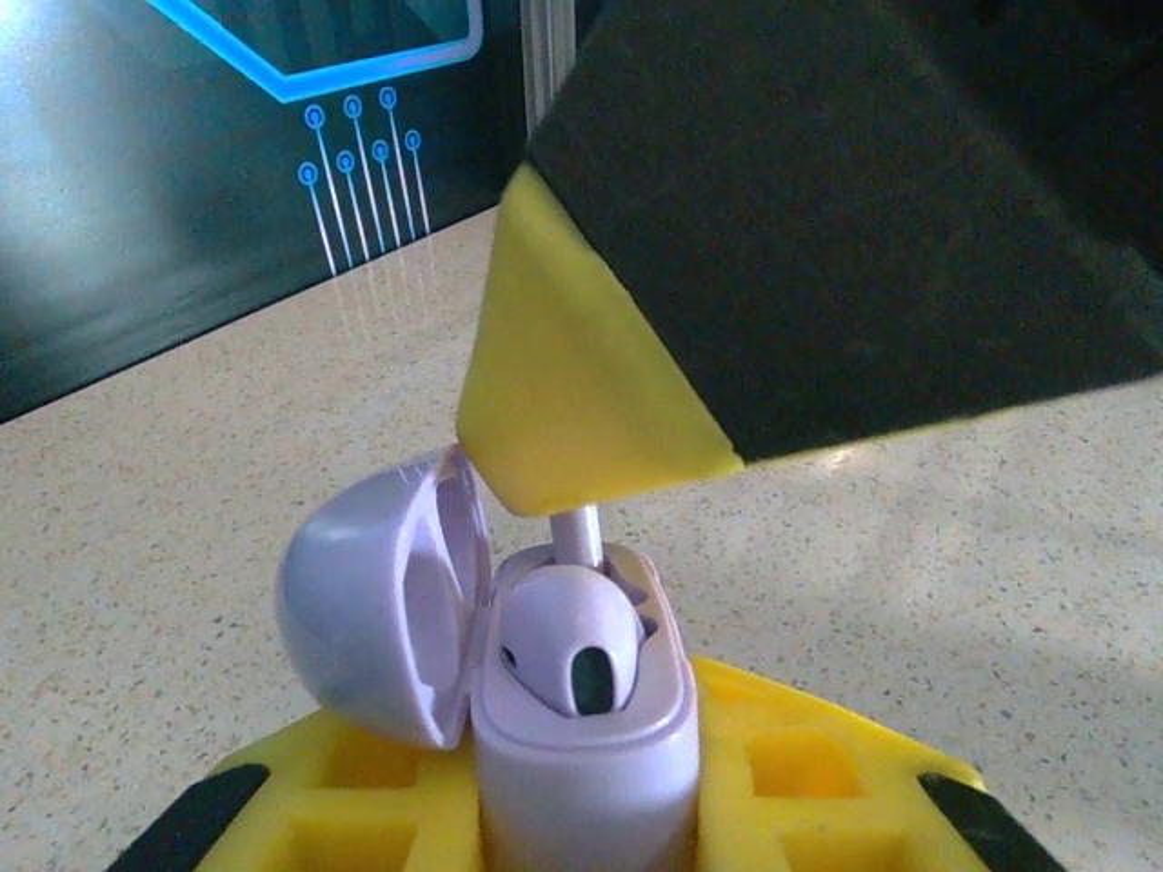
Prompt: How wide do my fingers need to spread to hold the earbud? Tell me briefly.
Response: To fit around the earbud, the fingers should spread 1.2 cm.

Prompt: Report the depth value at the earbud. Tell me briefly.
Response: From where the picture was taken, the earbud is about 5.8 cm away.

